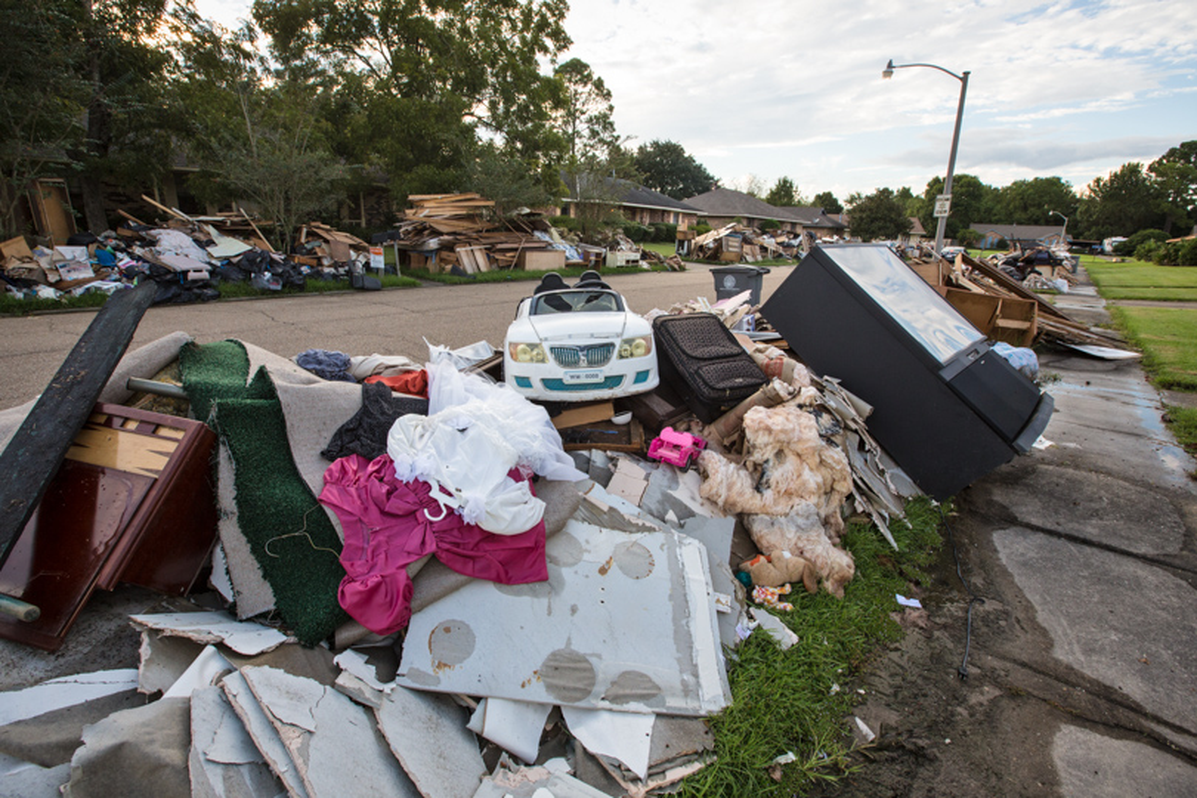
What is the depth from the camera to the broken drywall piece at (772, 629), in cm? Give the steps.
Edges: (753, 607), (792, 646)
Real size parallel to the image plane ≈ 28.1 cm
Size in the image = √((792 − 753)² + (646 − 607)²) = 55 px
Focal length ≈ 540 px
Depth = focal length × real size ÷ size in the image = 540 × 28.1 ÷ 55 = 275.9 cm
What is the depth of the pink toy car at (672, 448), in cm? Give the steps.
Edges: (653, 439), (698, 456)
Real size parallel to the image plane ≈ 33.5 cm
Size in the image = √((698 − 653)² + (456 − 439)²) = 48 px
Depth = focal length × real size ÷ size in the image = 540 × 33.5 ÷ 48 = 376.9 cm
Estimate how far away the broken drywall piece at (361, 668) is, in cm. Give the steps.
Edges: (339, 653), (395, 687)
Real size parallel to the image plane ≈ 25.9 cm
Size in the image = √((395 − 339)² + (687 − 653)²) = 66 px
Depth = focal length × real size ÷ size in the image = 540 × 25.9 ÷ 66 = 211.9 cm
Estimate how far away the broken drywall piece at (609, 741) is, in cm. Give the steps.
Edges: (561, 709), (655, 718)
Real size parallel to the image plane ≈ 36.7 cm
Size in the image = √((655 − 561)² + (718 − 709)²) = 94 px
Depth = focal length × real size ÷ size in the image = 540 × 36.7 ÷ 94 = 210.8 cm
